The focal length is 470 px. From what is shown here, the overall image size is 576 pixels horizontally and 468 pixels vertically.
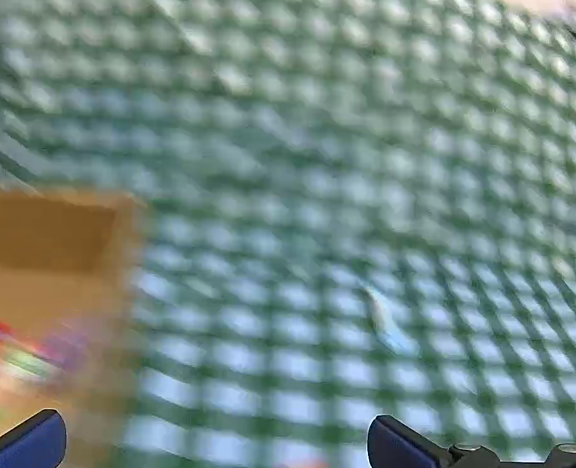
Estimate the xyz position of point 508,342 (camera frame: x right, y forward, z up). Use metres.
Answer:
(0.285, 0.536, -0.125)

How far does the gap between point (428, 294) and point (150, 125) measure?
47.4 centimetres

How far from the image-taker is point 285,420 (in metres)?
0.384

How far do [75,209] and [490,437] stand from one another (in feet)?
1.547

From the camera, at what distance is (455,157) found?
710 mm

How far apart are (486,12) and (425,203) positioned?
1.249 feet

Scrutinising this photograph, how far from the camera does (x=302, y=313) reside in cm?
52.5

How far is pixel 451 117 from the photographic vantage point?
0.707m

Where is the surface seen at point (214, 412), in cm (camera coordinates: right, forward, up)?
(-6.2, 38.0, -15.4)

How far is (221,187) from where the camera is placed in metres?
0.641

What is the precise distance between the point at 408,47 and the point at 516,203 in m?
0.307

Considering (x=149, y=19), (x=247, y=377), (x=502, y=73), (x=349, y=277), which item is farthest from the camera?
(x=502, y=73)

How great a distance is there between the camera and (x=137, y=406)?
0.368 metres

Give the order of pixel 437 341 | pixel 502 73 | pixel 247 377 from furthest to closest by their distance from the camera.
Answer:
pixel 502 73 > pixel 437 341 > pixel 247 377

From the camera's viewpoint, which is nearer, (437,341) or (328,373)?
(328,373)

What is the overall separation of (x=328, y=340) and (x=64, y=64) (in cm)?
58.0

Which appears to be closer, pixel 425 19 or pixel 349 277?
pixel 349 277

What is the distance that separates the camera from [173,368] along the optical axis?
422 mm

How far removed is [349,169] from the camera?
68.4 cm

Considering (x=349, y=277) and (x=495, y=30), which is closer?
(x=349, y=277)

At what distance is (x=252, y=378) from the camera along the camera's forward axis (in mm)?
427

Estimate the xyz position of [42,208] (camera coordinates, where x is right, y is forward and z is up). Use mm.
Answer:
(-252, 437, 33)

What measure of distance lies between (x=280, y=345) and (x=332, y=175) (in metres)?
0.295
